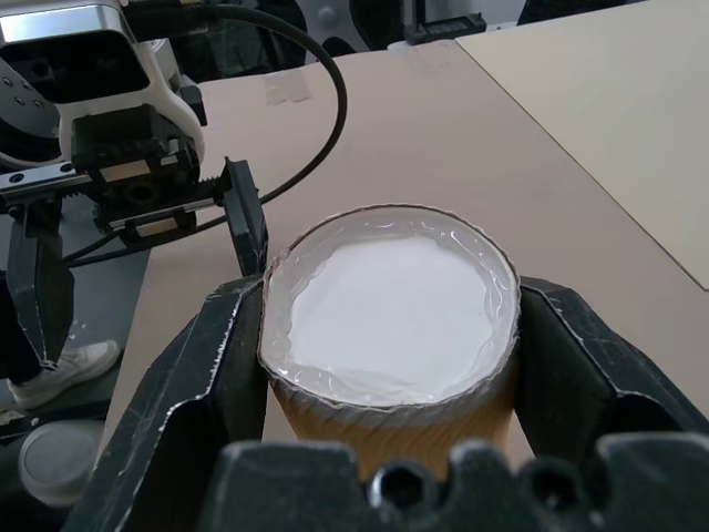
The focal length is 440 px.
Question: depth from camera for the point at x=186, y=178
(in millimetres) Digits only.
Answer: 199

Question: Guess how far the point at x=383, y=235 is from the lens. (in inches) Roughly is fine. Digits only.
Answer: 4

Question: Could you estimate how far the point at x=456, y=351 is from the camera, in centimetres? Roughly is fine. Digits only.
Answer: 8

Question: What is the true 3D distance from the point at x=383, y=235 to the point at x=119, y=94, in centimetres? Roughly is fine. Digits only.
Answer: 14

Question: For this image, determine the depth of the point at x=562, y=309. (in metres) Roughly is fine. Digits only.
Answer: 0.08

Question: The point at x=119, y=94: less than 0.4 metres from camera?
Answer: yes

